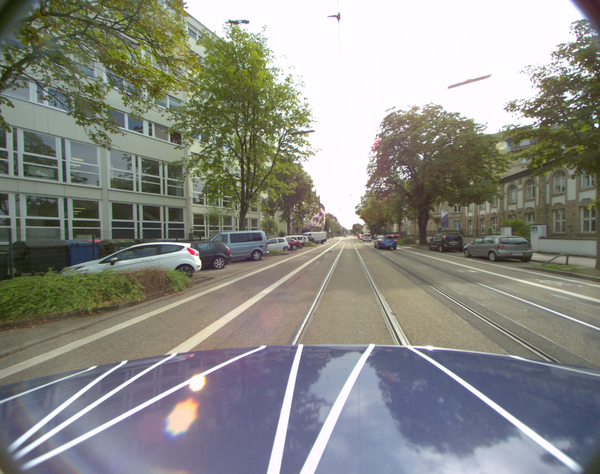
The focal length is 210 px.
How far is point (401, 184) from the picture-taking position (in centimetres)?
2716

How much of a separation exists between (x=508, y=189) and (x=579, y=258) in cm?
1820

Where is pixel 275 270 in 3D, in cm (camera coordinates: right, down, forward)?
(-126, 153, 1041)

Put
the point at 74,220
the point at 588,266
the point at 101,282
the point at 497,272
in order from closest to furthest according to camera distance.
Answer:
the point at 101,282 < the point at 497,272 < the point at 588,266 < the point at 74,220

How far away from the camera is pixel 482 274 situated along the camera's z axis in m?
8.51

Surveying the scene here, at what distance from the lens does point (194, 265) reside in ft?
25.6

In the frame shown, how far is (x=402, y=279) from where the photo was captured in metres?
7.53

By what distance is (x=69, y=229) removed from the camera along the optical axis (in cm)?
1344

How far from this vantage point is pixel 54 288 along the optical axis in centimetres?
457

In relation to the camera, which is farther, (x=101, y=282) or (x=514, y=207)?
(x=514, y=207)

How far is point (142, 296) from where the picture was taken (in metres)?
5.40

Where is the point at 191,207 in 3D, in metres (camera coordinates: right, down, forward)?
(-11.90, -3.45, 22.91)

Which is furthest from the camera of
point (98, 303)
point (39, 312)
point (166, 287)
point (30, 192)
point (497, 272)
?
point (30, 192)

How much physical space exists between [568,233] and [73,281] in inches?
1252

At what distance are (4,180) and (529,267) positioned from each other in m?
27.6

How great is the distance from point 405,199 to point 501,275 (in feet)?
70.9

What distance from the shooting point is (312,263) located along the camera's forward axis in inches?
477

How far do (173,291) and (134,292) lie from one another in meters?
0.94

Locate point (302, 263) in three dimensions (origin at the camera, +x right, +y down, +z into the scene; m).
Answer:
(0.08, 1.43, 12.25)

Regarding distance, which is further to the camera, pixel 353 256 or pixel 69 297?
pixel 353 256

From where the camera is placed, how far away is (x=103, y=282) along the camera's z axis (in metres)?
5.18

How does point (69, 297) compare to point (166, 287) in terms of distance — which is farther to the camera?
point (166, 287)

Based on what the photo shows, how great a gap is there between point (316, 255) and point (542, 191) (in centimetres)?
2364
